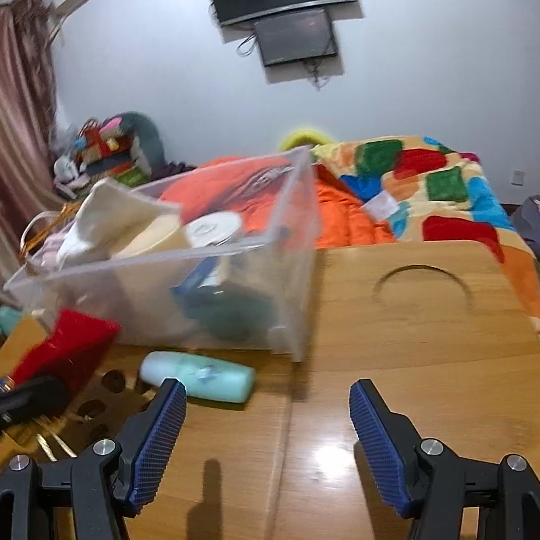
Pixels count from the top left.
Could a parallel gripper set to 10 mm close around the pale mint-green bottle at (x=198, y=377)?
no
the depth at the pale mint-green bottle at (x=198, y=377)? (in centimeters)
16.0 cm
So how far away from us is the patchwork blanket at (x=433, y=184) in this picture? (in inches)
22.3 in
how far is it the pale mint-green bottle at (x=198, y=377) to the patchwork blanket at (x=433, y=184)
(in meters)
0.646 m
